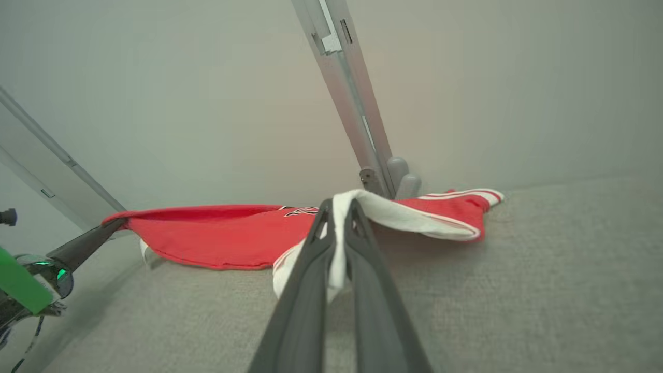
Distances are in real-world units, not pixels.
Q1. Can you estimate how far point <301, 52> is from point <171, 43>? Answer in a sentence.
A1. Point <171, 43> and point <301, 52> are 22.9 cm apart.

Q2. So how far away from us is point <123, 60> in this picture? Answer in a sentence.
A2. Point <123, 60> lies at roughly 46.2 cm from the camera.

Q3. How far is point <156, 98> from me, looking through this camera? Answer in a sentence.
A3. The z-distance from the camera to point <156, 98> is 50.3 cm.

